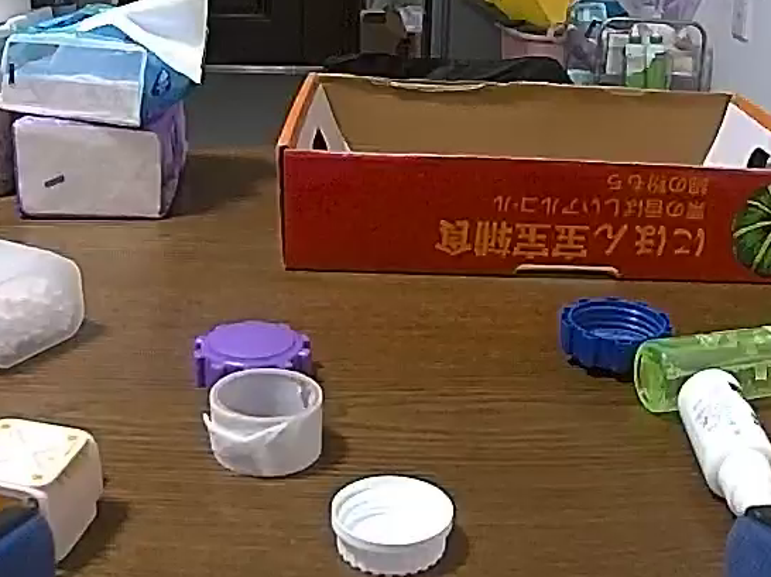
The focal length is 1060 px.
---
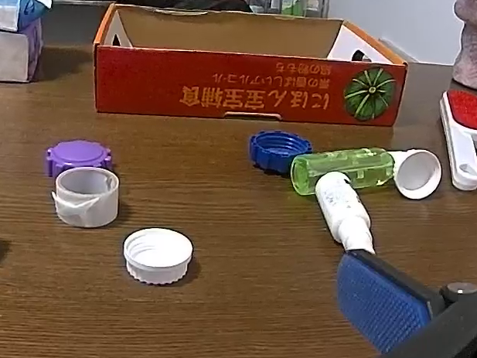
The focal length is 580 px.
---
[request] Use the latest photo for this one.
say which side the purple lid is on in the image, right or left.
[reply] left
